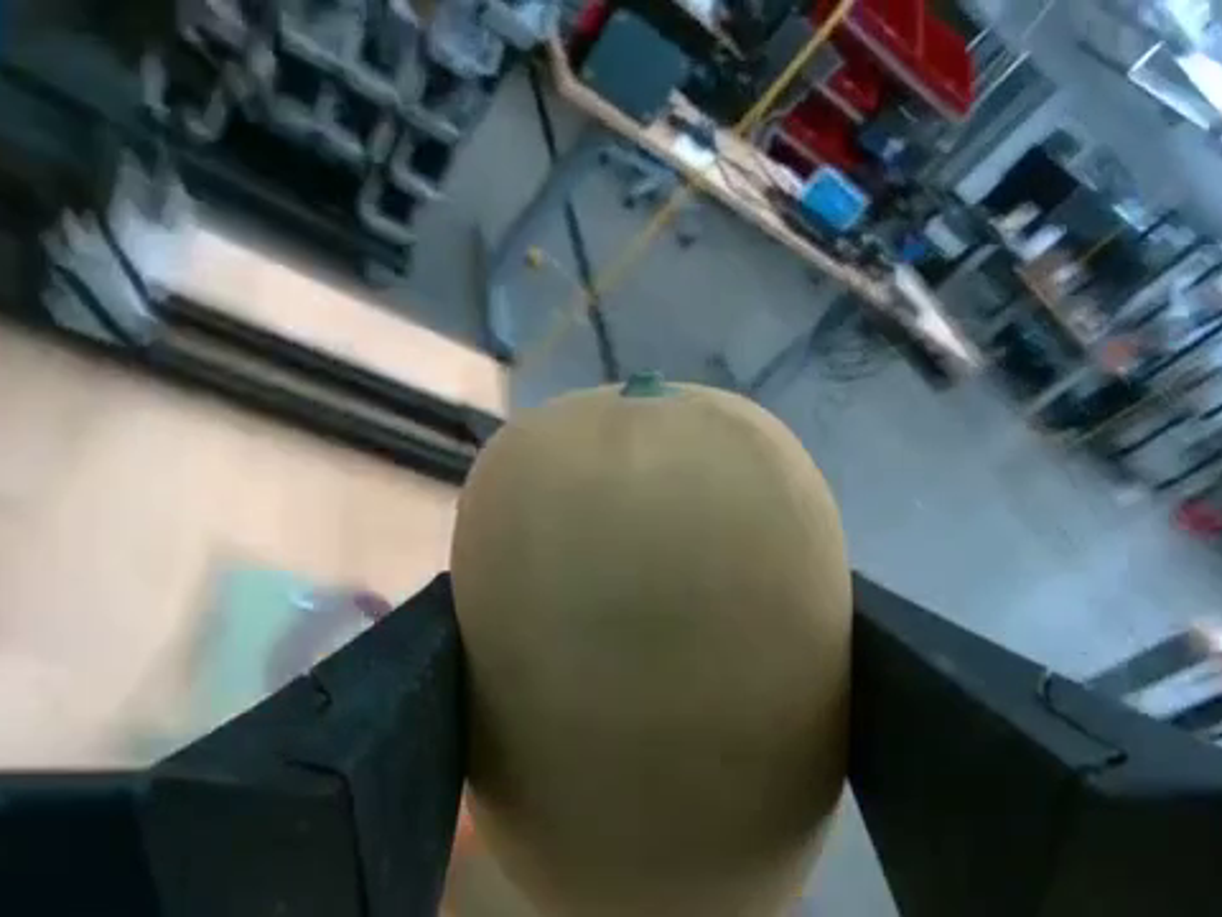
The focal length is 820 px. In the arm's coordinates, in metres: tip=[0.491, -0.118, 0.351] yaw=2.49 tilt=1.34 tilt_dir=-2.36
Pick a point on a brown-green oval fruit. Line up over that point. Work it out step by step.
Brown-green oval fruit: at (650, 574)
Where the gripper would land: (641, 601)
Error right in the image ≈ -0.013 m
Error up in the image ≈ -0.018 m (measured in the arm's xy plane; from this camera angle, the point appears above the landing spot)
Image right, in the arm's axes = (cos(yaw), sin(yaw)) = (cos(2.49), sin(2.49)) = (-0.795, 0.606)
Image up, in the arm's axes = (-sin(yaw), cos(yaw)) = (-0.606, -0.795)
Move = error right · image right + error up · image up = -0.013 · (-0.795, 0.606) + (-0.018) · (-0.606, -0.795) = (0.021, 0.006) m
New position = tip + move = (0.491, -0.118) + (0.021, 0.006) = (0.512, -0.112) m
Distance to move = √(0.021² + 0.006²) = 0.022 m
Lined up already (within 0.02 m)? 0.022 ≥ 0.02, so no
